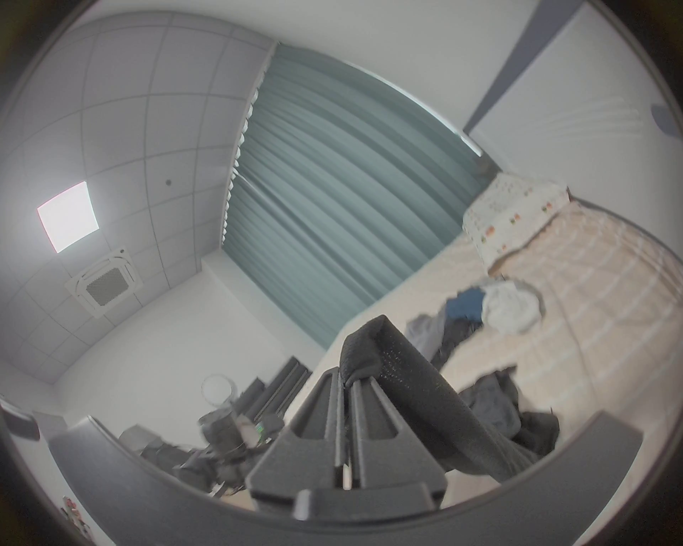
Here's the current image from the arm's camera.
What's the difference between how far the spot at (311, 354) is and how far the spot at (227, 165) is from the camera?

1.01 meters

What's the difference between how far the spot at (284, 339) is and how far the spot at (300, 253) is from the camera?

0.62 meters

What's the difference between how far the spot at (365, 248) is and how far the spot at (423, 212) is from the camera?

0.43 meters

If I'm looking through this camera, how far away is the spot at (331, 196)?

1.76 meters

